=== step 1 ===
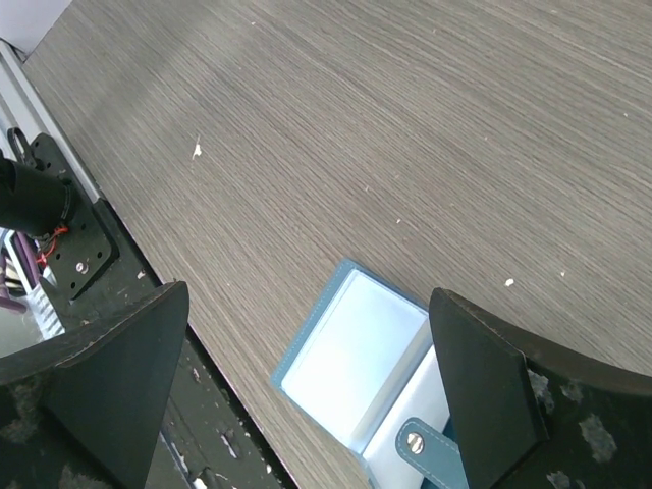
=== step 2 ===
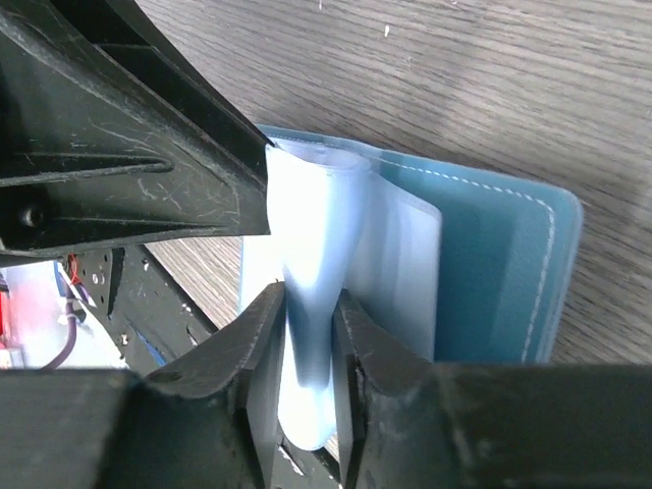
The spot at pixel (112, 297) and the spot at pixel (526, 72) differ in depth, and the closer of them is the spot at pixel (526, 72).
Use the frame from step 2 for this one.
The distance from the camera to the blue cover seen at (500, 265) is 12.9cm.
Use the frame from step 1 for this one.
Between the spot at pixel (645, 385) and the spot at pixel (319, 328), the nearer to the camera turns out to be the spot at pixel (645, 385).
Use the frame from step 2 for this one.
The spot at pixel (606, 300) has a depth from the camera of 11.7cm.
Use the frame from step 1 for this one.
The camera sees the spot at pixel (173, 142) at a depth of 40.4cm.
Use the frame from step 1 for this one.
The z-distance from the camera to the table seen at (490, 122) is 29.5cm.
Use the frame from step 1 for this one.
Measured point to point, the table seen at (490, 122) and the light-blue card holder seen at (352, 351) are 17.6cm apart.
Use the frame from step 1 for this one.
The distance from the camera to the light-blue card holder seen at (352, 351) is 28.2cm.
